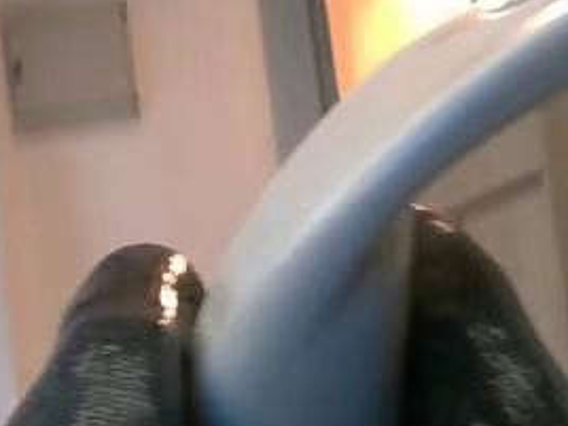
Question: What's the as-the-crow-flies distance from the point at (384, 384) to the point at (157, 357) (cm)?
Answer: Between the point at (384, 384) and the point at (157, 357), the distance is 1.9 cm.

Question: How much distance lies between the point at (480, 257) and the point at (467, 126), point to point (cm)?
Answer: The segment joining the point at (480, 257) and the point at (467, 126) has a length of 2.2 cm.

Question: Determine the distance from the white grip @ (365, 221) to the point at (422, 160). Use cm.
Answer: The estimated distance from the point at (422, 160) to the white grip @ (365, 221) is 0.6 cm.

